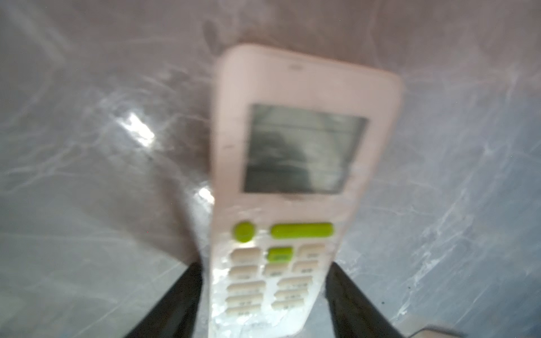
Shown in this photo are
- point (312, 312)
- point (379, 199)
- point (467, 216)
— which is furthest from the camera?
point (312, 312)

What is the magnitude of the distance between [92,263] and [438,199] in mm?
184

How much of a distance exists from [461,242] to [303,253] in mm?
138

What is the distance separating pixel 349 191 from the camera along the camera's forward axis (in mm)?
73

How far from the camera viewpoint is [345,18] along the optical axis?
0.060 metres

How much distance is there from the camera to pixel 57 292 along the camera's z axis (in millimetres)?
92

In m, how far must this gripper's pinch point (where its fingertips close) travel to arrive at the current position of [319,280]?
0.029

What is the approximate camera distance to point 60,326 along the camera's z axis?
0.340 ft

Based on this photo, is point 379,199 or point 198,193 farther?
point 379,199

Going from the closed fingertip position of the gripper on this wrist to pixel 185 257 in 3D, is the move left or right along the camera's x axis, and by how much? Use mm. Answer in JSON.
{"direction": "left", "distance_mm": 38}

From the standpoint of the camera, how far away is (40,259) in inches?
3.19

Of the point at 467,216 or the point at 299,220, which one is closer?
the point at 299,220

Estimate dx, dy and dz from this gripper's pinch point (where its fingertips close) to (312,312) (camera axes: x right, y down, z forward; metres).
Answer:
(0.039, 0.055, 0.053)

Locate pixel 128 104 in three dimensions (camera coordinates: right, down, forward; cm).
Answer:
(-4.3, -1.8, 6.0)

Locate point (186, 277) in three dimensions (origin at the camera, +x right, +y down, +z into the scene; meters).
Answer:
(-0.032, 0.044, 0.079)

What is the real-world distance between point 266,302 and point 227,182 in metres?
0.068

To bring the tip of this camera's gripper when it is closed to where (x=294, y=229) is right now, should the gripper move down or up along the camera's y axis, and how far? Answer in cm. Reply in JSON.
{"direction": "up", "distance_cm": 2.8}

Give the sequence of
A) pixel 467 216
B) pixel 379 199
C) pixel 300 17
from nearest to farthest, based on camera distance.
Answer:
1. pixel 300 17
2. pixel 379 199
3. pixel 467 216

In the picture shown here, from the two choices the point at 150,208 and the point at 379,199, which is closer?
the point at 150,208

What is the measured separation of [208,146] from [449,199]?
5.47 inches

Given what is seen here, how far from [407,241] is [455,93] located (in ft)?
0.290

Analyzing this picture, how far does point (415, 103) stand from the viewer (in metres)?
0.078

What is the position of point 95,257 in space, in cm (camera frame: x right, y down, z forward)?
(-7.6, 3.8, 8.5)

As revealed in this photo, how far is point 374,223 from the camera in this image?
0.110 m

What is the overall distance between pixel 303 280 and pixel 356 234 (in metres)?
0.043

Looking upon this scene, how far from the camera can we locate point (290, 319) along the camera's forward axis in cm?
10.6

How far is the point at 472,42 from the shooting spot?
71 millimetres
